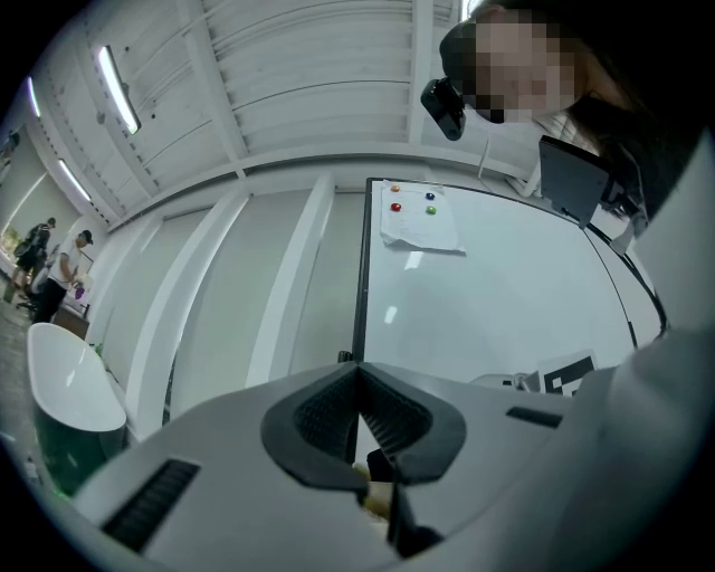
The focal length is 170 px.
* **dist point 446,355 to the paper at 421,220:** 34.5 centimetres
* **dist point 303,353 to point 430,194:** 82.3 centimetres
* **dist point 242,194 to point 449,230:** 188.3 centimetres
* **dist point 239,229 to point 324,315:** 114.8 centimetres
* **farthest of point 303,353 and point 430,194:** Point 303,353
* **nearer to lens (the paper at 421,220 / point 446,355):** Point 446,355
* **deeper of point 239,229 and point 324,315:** Point 239,229
